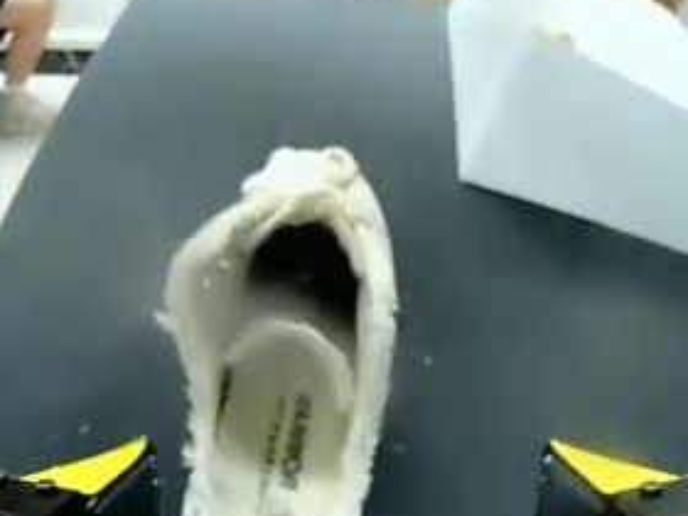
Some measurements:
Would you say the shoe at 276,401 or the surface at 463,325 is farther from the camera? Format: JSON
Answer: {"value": "surface at 463,325"}
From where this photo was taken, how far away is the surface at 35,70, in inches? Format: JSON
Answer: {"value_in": 59.0}
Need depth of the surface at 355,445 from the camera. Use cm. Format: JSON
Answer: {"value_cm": 19.6}
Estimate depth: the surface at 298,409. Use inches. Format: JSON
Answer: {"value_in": 9.6}
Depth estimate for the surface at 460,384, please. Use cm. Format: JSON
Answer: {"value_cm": 30.0}
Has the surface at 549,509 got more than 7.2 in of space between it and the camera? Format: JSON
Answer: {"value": false}
